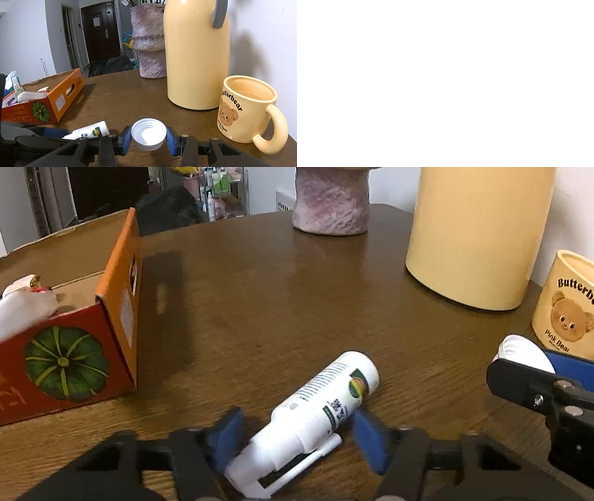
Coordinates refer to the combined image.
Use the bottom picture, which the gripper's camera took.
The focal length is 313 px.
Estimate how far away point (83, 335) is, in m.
0.141
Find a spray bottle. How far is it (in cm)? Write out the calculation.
Pixel: (323, 414)
Edges: (283, 400), (327, 454)
Apparent size = √((327 − 283)² + (454 − 400)²) = 70 px
Real size ≈ 3.4 cm
Distance from the camera = focal length × real size / apparent size = 313 × 3.4 / 70 = 15.2 cm
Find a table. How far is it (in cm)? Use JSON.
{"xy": [261, 293], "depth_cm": 27.8}
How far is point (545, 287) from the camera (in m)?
0.220
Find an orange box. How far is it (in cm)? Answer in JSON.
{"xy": [73, 360], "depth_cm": 14.6}
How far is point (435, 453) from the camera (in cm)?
8.6
